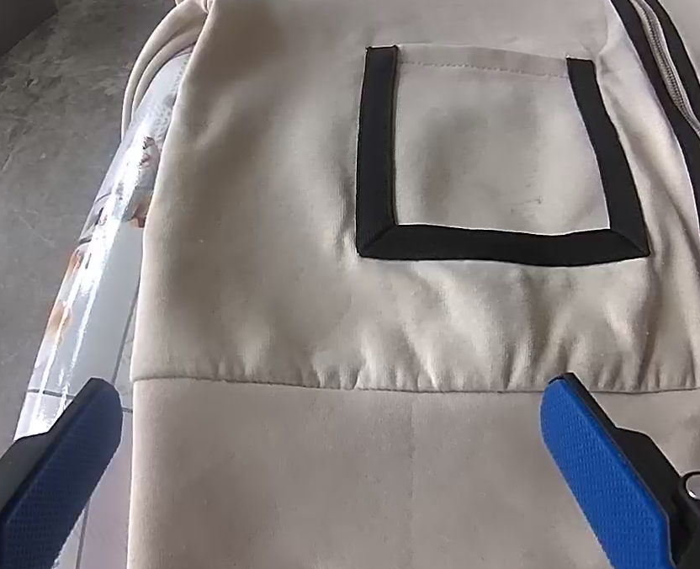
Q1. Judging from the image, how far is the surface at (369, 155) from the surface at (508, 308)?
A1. 9 cm.

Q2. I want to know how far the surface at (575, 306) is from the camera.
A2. 18 cm.

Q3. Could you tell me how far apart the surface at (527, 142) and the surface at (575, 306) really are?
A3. 8 cm.

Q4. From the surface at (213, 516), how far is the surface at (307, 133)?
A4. 16 cm.

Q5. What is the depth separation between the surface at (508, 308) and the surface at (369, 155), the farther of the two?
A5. 4 cm.

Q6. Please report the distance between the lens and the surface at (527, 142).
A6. 22 cm.

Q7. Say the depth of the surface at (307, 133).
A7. 23 cm.

